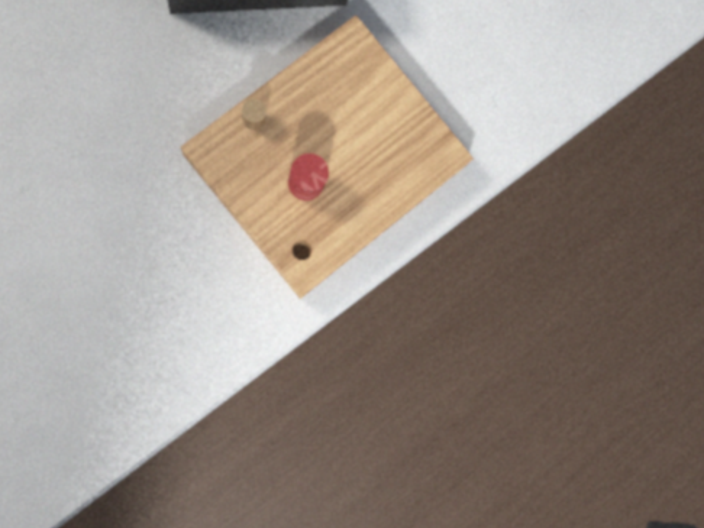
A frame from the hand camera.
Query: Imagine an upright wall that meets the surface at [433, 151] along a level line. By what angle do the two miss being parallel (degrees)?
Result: 90 deg
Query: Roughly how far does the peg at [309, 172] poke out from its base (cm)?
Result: 2 cm
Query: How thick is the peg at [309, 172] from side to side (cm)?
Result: 2 cm
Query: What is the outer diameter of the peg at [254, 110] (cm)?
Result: 1 cm
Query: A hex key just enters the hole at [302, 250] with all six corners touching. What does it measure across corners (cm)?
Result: 1 cm
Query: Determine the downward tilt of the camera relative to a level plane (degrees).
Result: 79 deg
